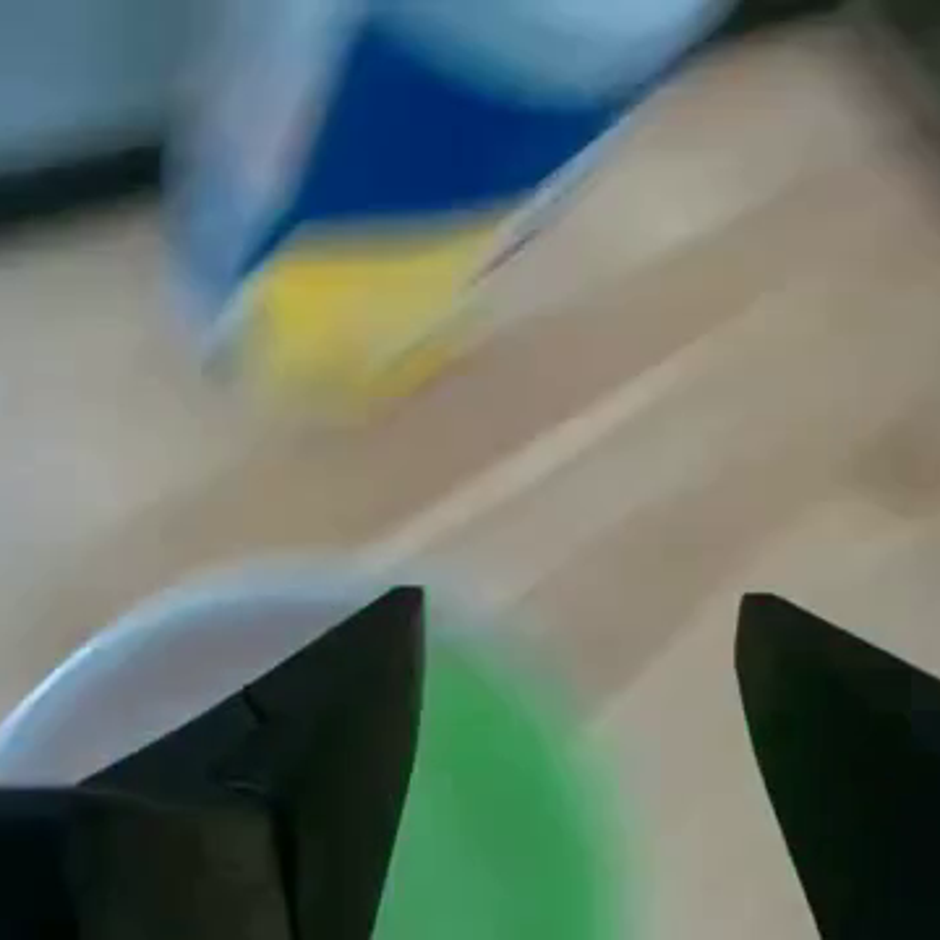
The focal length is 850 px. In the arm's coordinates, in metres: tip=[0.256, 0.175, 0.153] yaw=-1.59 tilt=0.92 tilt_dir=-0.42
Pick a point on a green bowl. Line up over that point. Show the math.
Green bowl: pixel (500, 800)
Where the gripper would land: (282, 779)
Offset right in the picture: about 0.061 m
Offset up in the picture: about -0.004 m
Picture right, in the arm's axes = (cos(yaw), sin(yaw)) = (cos(-1.59), sin(-1.59)) = (-0.019, -1.000)
Picture up, in the arm's axes = (-sin(yaw), cos(yaw)) = (1.000, -0.019)
Move = offset right * picture right + offset up * picture up = 0.061 * (-0.019, -1.000) + (-0.004) * (1.000, -0.019) = (-0.005, -0.061) m
Target = tip + move = (0.256, 0.175) + (-0.005, -0.061) = (0.251, 0.114) m
Distance to move = sqrt((-0.005)^2 + (-0.061)^2) = 0.061 m
Lined up already (within 0.02 m)? 0.061 >= 0.02, so no
